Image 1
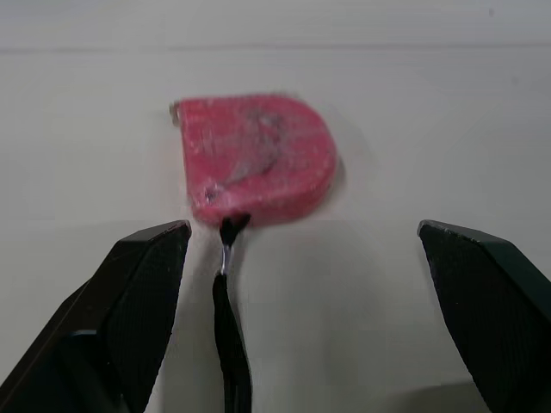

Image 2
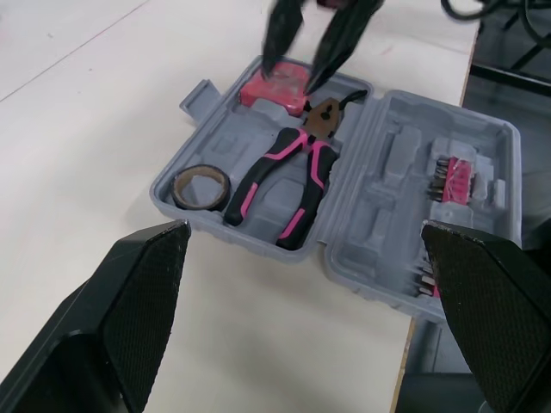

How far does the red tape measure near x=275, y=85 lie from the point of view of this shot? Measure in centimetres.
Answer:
30.5 cm
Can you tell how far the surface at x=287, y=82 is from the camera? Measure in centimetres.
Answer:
30.8 cm
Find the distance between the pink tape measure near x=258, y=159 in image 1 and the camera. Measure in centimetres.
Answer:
12.0 cm
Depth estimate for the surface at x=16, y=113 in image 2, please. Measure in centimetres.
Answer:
29.9 cm
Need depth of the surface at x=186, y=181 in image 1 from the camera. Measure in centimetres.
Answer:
12.2 cm
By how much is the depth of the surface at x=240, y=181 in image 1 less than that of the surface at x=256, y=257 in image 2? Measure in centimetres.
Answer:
11.5 cm
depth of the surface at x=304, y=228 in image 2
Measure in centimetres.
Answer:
23.0 cm
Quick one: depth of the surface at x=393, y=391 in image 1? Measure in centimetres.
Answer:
8.8 cm
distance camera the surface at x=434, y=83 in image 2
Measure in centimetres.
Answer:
35.2 cm
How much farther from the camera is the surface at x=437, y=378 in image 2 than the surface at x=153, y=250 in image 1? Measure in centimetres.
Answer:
23.0 cm
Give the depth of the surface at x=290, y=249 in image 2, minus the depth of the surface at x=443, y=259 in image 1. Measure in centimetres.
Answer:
13.5 cm
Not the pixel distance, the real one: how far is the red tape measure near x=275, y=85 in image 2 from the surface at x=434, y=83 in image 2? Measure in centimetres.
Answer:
17.4 cm
